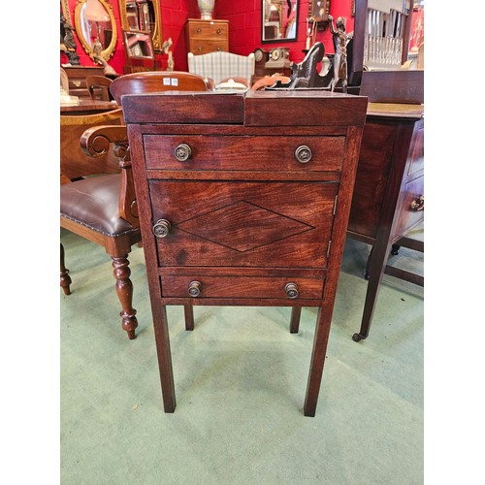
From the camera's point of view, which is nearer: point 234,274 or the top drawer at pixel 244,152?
the top drawer at pixel 244,152

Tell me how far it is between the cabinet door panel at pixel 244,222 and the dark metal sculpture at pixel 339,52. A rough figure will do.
77 cm

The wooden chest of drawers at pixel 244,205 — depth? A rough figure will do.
88 cm

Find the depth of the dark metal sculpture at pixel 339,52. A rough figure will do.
132 cm

